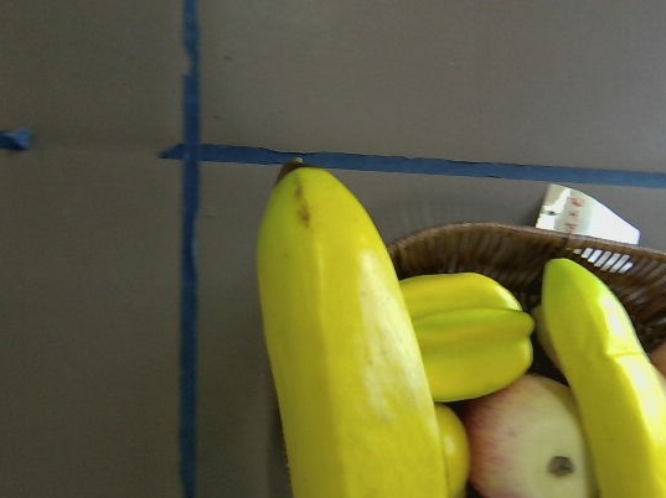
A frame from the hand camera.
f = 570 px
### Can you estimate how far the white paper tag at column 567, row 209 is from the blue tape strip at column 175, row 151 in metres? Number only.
0.251

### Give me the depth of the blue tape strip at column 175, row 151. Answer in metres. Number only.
0.340

